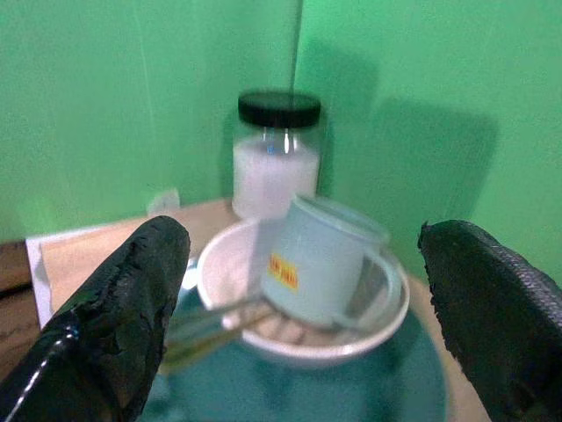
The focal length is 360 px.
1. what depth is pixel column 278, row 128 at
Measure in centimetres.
38.0 centimetres, roughly.
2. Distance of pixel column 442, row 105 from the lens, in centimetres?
Around 31.5 centimetres.
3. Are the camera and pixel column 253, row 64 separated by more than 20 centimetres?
Yes.
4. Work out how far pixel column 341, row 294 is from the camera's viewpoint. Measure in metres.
Roughly 0.250 metres.
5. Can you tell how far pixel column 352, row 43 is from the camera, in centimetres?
38.3 centimetres or so.
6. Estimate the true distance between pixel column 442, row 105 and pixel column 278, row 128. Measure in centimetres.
Roughly 16.0 centimetres in a straight line.
